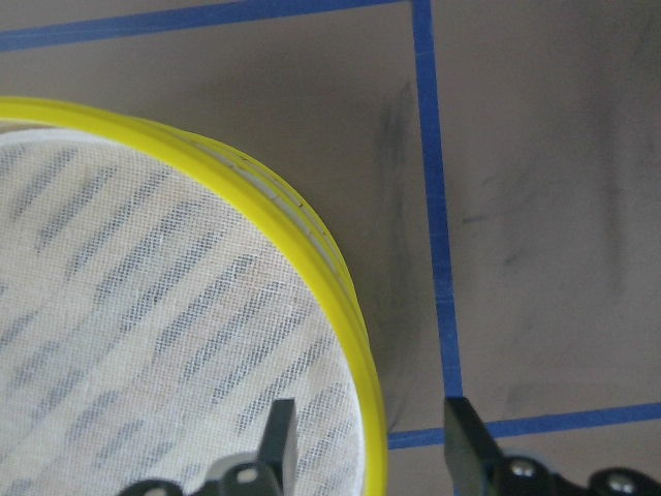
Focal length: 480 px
Report the depth difference of the spot at pixel (551, 218) with respect to the spot at pixel (135, 386). Use cm. A rough figure will do. Answer: roughly 8 centimetres
Distance, the spot at pixel (469, 211) to the spot at pixel (551, 218) (cm)? A rough figure will do. Answer: roughly 4 centimetres
How far away does the spot at pixel (328, 51) sit from the point where this was shot (cm)? A rough figure will do. Answer: roughly 24 centimetres
Compute the depth of the spot at pixel (545, 150) in camera coordinates. Use cm. A rough figure will do. Answer: roughly 25 centimetres
Compute the norm of the vector from the spot at pixel (176, 36) to the spot at pixel (644, 389). Use cm. A rough figure will do. Answer: roughly 31 centimetres
distance from camera to the spot at pixel (644, 389) (cm)? A rough figure will do. Answer: roughly 26 centimetres
How distant is the spot at pixel (328, 51) from the spot at pixel (545, 150) (cm)? A rough figure will do. Answer: roughly 12 centimetres
